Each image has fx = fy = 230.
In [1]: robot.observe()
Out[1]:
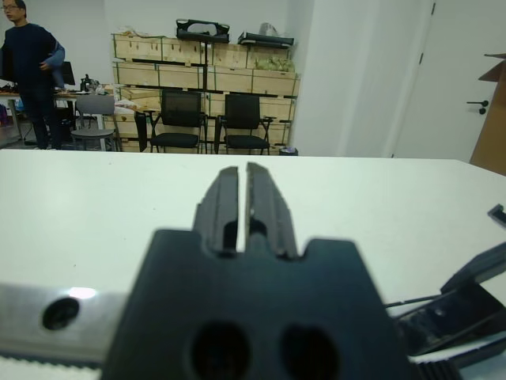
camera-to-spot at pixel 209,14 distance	2.71 meters
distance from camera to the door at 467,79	1.85 meters
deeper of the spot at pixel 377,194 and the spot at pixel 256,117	the spot at pixel 256,117
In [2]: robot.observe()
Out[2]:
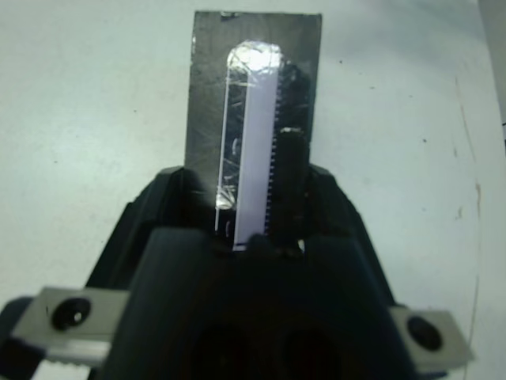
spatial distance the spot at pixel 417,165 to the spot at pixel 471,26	0.20 meters
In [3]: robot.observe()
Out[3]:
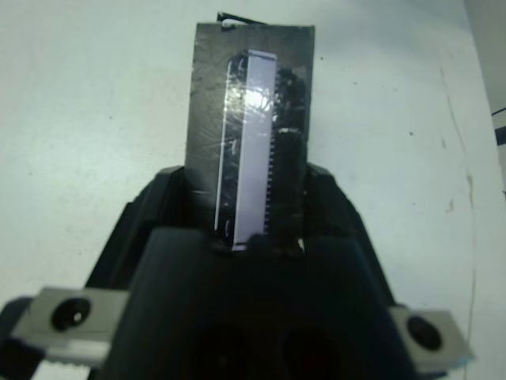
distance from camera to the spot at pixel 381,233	0.14 meters
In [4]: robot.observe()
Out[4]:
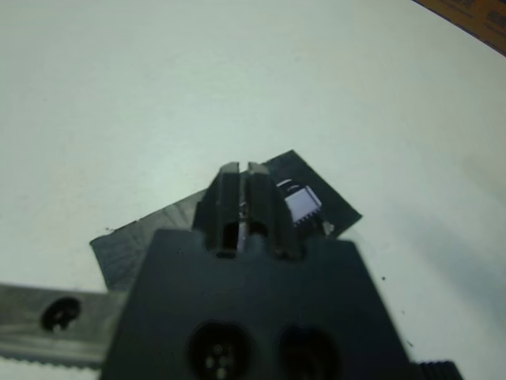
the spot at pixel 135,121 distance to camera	0.14 meters
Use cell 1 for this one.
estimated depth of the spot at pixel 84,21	2.81 meters
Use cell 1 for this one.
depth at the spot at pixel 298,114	2.67 meters
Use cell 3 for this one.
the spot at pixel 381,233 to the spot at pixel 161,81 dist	0.16 meters
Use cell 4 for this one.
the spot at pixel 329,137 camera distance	0.16 meters
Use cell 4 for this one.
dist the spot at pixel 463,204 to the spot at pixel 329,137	0.10 meters
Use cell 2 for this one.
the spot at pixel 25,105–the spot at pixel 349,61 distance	0.21 meters
